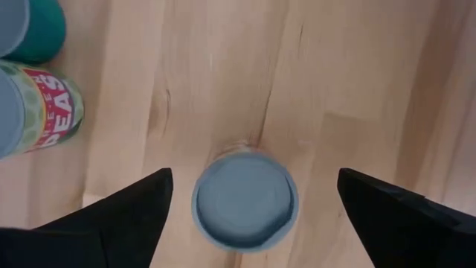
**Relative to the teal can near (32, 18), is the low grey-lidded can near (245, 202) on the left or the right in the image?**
right

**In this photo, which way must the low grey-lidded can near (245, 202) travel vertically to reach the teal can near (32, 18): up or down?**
up

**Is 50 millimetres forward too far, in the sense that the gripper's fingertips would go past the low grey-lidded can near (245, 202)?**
Yes.

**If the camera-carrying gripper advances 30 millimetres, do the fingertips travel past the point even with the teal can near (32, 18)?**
No.

